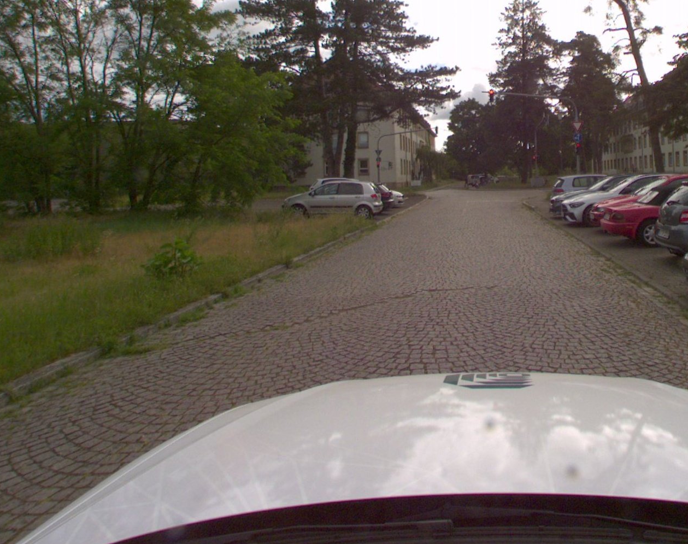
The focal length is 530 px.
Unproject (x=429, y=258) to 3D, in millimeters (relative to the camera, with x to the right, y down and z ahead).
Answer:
(1608, -209, 9760)

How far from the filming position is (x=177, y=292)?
7748 millimetres

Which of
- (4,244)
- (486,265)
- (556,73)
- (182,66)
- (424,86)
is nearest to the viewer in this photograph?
(486,265)

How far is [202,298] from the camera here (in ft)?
26.1

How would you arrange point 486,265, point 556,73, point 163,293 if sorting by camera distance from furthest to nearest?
1. point 556,73
2. point 486,265
3. point 163,293

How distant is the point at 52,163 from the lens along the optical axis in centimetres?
2081

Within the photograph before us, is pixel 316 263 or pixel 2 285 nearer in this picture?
pixel 2 285

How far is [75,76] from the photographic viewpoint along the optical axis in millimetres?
22108

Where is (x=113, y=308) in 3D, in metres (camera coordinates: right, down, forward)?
(-2.49, 0.34, 7.13)

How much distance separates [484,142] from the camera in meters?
71.1

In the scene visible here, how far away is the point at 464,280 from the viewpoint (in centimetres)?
776

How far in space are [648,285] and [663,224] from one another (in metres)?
1.73

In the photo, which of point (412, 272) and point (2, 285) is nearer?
point (412, 272)

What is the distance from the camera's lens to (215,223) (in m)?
16.6

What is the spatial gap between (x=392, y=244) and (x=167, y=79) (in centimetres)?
1072

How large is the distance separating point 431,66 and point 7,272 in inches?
1341

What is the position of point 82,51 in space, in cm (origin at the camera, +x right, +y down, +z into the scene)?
(-864, -754, 1989)

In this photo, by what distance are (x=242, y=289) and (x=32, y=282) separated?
3365mm

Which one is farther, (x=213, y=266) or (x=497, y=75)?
(x=497, y=75)

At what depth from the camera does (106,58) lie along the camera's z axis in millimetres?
22120

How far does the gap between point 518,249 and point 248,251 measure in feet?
17.0

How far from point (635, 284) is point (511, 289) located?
1867 mm

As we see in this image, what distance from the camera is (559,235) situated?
12901 mm
